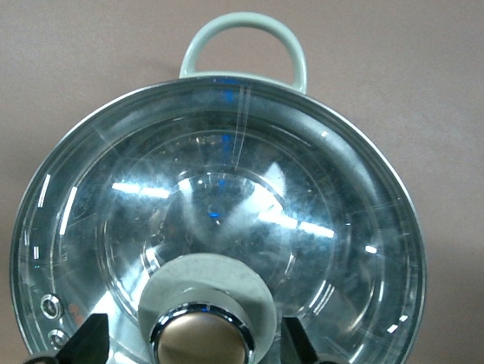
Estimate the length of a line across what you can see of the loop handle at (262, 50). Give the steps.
Actual size: about 6.3 cm
Opposite edges: (190, 41), (304, 56)
Size in pixels = sqrt((304 - 190)^2 + (56 - 41)^2) = 115 px
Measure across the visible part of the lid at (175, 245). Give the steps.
Actual size: about 21.7 cm
Opposite edges: (12, 245), (421, 245)
Size in pixels = 421 - 12 = 409 px
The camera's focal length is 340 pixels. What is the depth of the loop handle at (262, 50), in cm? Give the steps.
Depth = focal length * actual size / size in pixels = 340 * 6.3 / 115 = 18.6 cm
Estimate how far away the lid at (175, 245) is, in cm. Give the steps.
Depth = focal length * actual size / size in pixels = 340 * 21.7 / 409 = 18.0 cm
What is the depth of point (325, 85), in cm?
29.6
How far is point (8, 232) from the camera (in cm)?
33.4
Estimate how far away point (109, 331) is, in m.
0.19
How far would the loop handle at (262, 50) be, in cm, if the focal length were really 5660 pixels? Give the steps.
Depth = focal length * actual size / size in pixels = 5660 * 6.3 / 115 = 310.1 cm
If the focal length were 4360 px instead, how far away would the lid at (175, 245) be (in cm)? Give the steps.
Depth = focal length * actual size / size in pixels = 4360 * 21.7 / 409 = 231.3 cm
